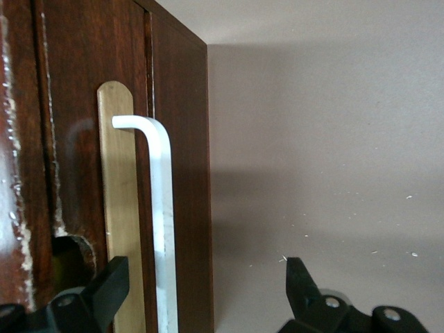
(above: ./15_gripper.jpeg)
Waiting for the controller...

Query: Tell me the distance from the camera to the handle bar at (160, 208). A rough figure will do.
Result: Depth: 6 inches.
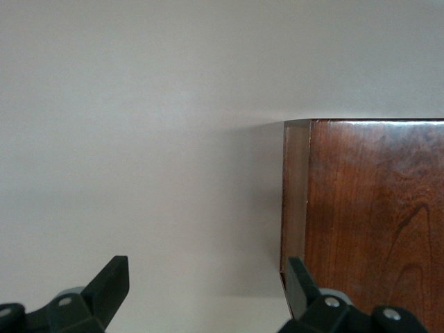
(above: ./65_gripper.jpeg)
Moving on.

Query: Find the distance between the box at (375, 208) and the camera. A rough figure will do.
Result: Depth: 15 inches.
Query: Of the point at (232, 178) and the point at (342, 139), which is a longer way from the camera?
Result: Farther: the point at (232, 178)
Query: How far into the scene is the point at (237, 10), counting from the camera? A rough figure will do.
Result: It's roughly 21 inches from the lens.
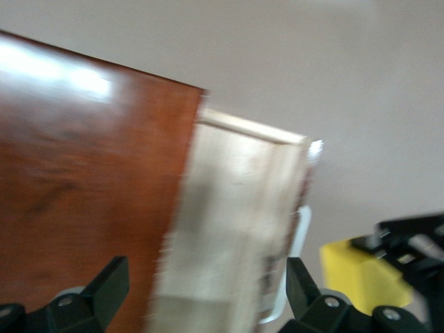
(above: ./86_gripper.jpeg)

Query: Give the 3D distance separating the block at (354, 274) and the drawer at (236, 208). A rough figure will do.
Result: Estimated: 6 inches.
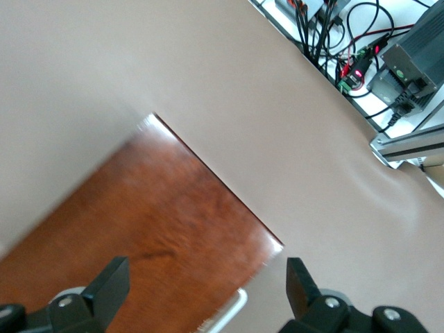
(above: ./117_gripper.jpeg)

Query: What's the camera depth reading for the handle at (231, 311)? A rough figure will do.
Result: It's about 17 inches away.
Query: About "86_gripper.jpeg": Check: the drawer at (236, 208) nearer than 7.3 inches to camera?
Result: no
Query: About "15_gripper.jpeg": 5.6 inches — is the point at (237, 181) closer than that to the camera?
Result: no
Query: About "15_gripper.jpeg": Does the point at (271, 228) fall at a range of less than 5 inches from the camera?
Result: no
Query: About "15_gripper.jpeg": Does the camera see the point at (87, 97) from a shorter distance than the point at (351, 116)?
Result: yes
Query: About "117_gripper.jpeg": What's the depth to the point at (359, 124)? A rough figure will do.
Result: 24 inches or so.
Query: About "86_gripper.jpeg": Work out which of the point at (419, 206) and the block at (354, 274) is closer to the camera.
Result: The block at (354, 274), I think.
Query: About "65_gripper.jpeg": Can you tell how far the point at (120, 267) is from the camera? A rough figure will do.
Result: Maybe 6 inches.
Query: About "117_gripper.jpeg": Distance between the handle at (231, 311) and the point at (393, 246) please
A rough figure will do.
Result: It comes to 16 inches.
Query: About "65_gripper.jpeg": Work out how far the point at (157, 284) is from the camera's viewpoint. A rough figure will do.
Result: Roughly 25 inches from the viewpoint.
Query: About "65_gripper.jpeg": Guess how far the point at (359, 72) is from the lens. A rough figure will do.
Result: I'd estimate 21 inches.
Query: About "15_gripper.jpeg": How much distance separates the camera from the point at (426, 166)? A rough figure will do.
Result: I'd say 9 inches.
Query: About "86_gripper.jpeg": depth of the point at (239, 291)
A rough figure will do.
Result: It's about 15 inches away.
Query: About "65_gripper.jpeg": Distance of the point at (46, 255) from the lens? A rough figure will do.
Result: Roughly 25 inches.
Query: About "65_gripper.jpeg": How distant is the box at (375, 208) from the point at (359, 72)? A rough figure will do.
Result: Looks like 12 inches.
